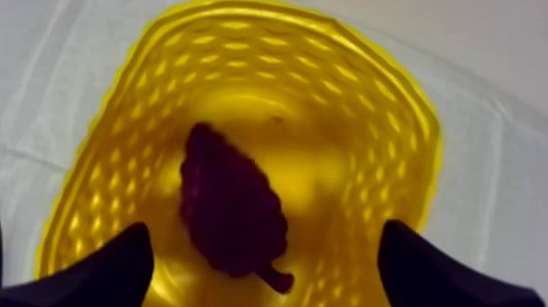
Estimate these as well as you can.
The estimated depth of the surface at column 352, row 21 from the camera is 311 millimetres.
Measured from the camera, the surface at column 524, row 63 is 273 millimetres away.
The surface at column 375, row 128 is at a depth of 237 millimetres.
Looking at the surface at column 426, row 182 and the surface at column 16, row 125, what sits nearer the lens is the surface at column 426, row 182.
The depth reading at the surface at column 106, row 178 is 189 millimetres.
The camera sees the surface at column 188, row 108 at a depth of 259 millimetres.
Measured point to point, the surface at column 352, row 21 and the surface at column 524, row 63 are 173 millimetres apart.
